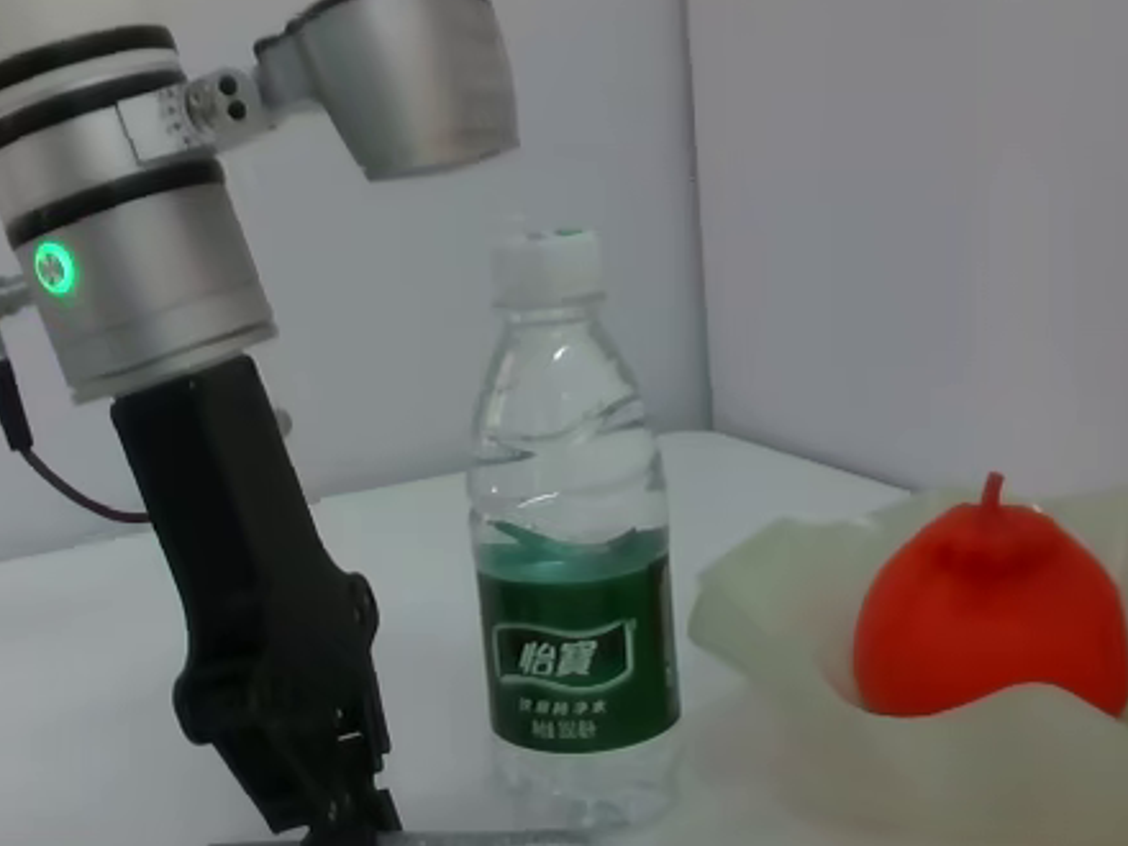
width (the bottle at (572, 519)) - 5.7 cm
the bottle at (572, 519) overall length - 17.7 cm
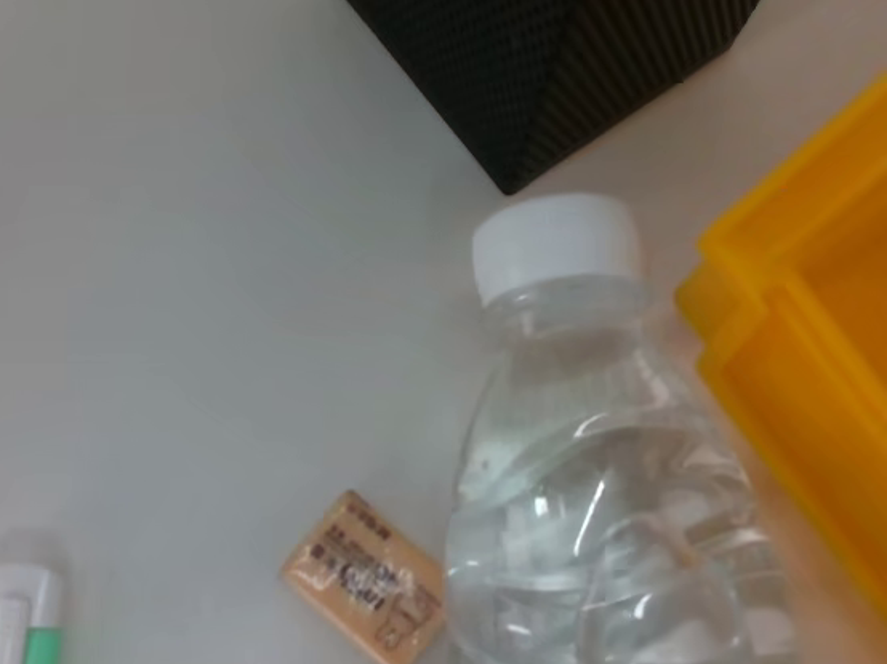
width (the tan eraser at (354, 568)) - 2.1 cm
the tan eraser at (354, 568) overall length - 3.2 cm
